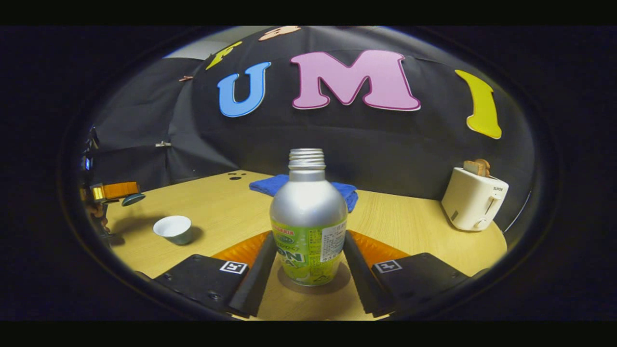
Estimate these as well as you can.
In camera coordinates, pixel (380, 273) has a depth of 6.1 centimeters.
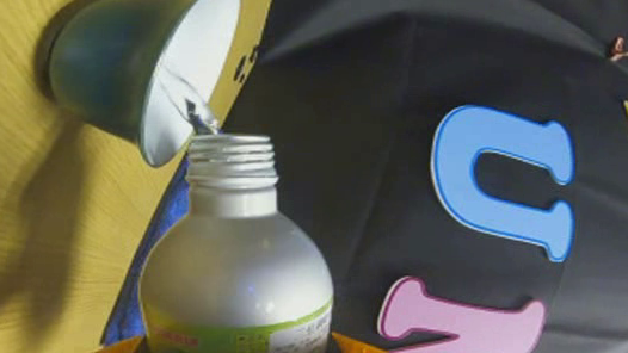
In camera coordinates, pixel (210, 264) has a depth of 9.7 centimeters.
